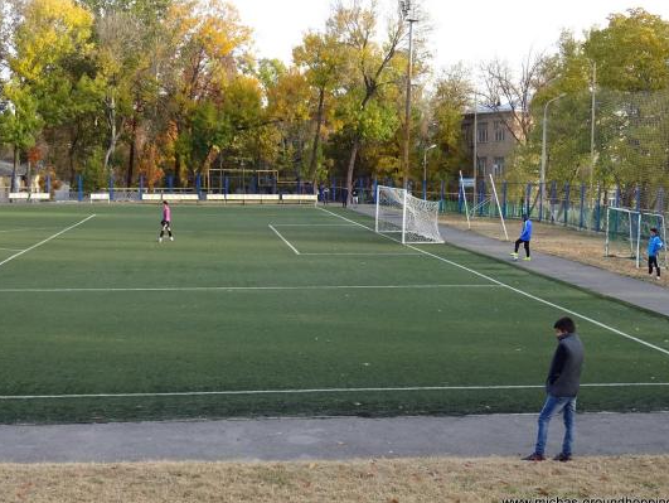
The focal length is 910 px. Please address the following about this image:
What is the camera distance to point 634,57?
65716 mm

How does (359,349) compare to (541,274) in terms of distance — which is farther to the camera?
(541,274)

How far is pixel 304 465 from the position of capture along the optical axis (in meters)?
8.78

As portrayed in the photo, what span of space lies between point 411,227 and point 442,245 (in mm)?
5202

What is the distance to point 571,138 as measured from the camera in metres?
66.4

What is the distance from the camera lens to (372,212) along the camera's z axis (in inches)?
2590

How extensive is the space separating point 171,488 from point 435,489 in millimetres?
2291

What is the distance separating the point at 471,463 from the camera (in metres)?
8.90

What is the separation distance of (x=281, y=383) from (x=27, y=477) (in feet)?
17.0

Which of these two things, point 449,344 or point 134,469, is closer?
point 134,469

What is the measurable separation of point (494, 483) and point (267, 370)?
6.20 metres

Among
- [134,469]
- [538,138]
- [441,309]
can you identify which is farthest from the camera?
[538,138]

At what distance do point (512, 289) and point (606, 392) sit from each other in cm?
1133

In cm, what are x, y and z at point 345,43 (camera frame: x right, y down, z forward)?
(99, -1813, 7944)

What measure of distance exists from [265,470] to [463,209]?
59725mm

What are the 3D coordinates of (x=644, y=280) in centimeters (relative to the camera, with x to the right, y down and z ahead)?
(866, 81, 2553)

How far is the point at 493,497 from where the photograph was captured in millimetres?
7818

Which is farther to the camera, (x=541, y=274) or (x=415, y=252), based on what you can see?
(x=415, y=252)

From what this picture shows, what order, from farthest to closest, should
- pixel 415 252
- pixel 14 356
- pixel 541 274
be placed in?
pixel 415 252
pixel 541 274
pixel 14 356

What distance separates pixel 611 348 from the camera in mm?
15942

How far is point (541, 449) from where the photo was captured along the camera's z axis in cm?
923

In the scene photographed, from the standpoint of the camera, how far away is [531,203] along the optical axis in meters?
63.2

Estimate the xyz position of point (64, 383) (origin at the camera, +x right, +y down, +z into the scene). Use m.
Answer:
(-3.80, 1.87, 12.89)
